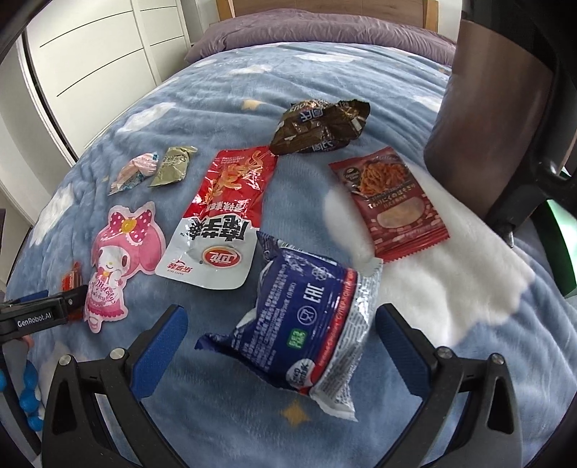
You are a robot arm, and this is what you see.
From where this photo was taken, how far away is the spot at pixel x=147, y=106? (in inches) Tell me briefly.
The depth of the spot at pixel x=147, y=106 is 15.0 inches.

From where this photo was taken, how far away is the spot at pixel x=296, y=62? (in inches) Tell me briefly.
The depth of the spot at pixel x=296, y=62 is 15.6 inches.

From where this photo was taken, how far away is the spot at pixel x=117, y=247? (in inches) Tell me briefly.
The depth of the spot at pixel x=117, y=247 is 6.1 inches.

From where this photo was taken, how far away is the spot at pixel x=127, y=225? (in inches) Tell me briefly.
The depth of the spot at pixel x=127, y=225 is 6.6 inches.

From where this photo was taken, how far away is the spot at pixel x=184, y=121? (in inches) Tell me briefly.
The depth of the spot at pixel x=184, y=121 is 10.1 inches.

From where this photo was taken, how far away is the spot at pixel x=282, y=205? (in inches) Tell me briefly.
The depth of the spot at pixel x=282, y=205 is 6.1 inches.

